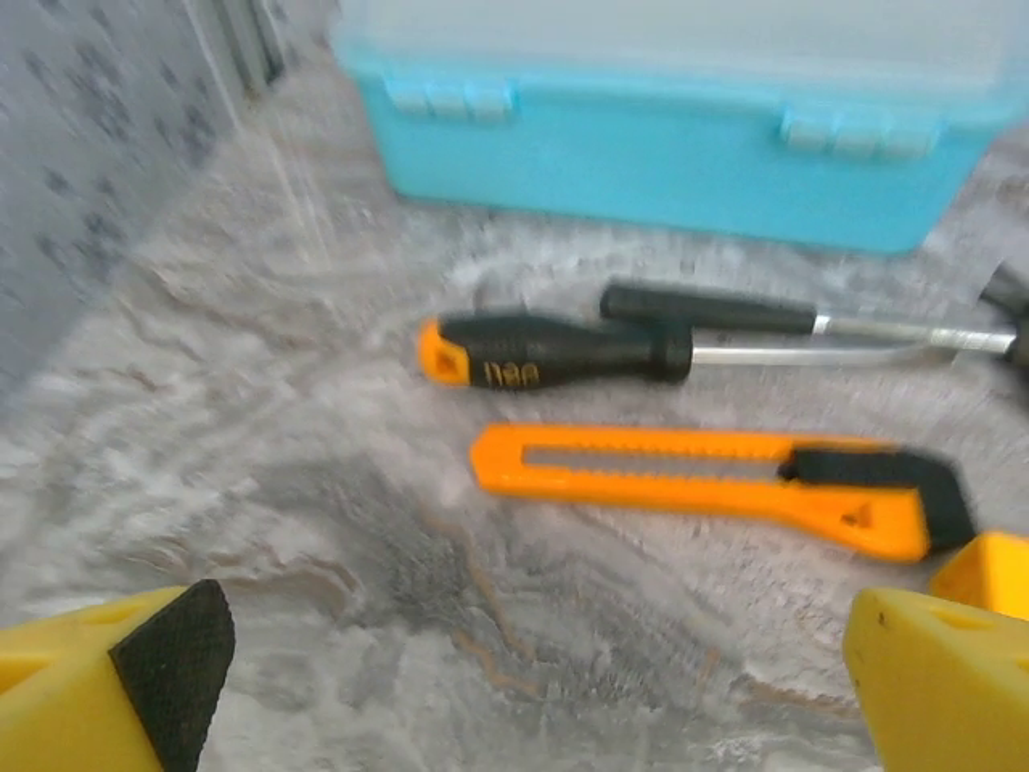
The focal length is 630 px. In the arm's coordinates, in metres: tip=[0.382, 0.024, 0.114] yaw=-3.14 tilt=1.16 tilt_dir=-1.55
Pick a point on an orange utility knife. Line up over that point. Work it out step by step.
Orange utility knife: pixel (708, 483)
Spot straight below the gripper: (542, 756)
Gap right in the image ≈ 0.052 m
Gap up in the image ≈ 0.072 m
Image right, in the arm's axes = (cos(yaw), sin(yaw)) = (cos(-3.14), sin(-3.14)) = (-1.000, -0.002)
Image up, in the arm's axes = (-sin(yaw), cos(yaw)) = (0.002, -1.000)
Move = gap right · image right + gap up · image up = 0.052 · (-1.000, -0.002) + 0.072 · (0.002, -1.000) = (-0.052, -0.072) m
Target = tip + move = (0.382, 0.024) + (-0.052, -0.072) = (0.330, -0.048) m
Length of the move = √((-0.052)² + (-0.072)²) = 0.089 m
Lined up to begin with (within 0.02 m)? 0.089 ≥ 0.02, so no
